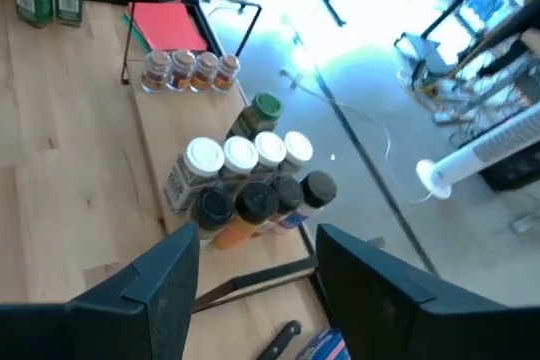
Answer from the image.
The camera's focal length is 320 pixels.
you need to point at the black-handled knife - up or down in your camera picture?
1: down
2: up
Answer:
1
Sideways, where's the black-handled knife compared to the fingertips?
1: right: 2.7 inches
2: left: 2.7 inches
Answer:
1
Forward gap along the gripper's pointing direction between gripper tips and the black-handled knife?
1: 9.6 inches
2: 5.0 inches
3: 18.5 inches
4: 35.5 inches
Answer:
1
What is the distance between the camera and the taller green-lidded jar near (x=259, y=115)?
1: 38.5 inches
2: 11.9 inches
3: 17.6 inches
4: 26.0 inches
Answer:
3
